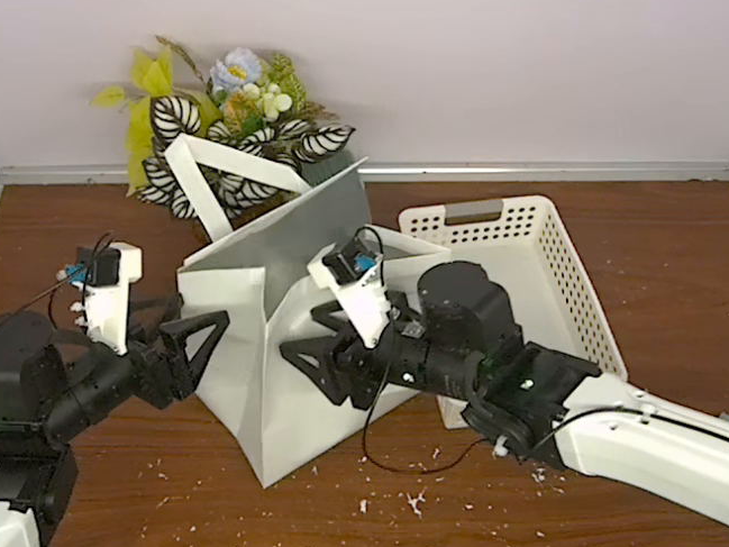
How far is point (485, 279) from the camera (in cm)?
63.1
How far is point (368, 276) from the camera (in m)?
0.70
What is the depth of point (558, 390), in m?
0.61
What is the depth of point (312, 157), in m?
0.96
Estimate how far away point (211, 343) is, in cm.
73.8
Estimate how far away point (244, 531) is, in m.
0.89
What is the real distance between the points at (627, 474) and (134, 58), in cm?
79.6
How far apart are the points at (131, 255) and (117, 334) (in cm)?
6.8
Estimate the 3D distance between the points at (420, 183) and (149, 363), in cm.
65.3
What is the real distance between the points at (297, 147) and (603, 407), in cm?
49.8
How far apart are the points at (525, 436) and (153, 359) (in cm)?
30.8
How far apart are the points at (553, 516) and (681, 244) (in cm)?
46.9
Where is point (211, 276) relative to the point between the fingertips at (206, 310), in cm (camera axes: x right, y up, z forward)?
0.2, 3.1, 2.4
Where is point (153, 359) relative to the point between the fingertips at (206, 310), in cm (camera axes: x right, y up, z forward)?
-3.2, -3.5, -9.0
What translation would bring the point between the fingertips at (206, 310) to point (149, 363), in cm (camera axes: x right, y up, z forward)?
-3.5, -3.7, -9.2
